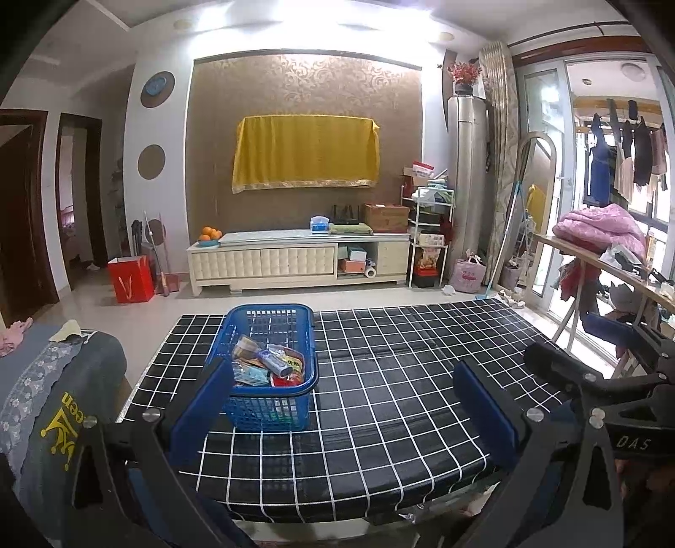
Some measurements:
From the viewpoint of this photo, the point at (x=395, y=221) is 199.9 cm away.
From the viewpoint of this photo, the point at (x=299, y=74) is 163.3 cm away.
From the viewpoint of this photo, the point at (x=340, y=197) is 210.5 cm away.
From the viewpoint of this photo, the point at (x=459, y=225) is 198.5 cm away.
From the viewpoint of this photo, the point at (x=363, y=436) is 38.4 cm away.
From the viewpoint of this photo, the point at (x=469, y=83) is 158.7 cm away.
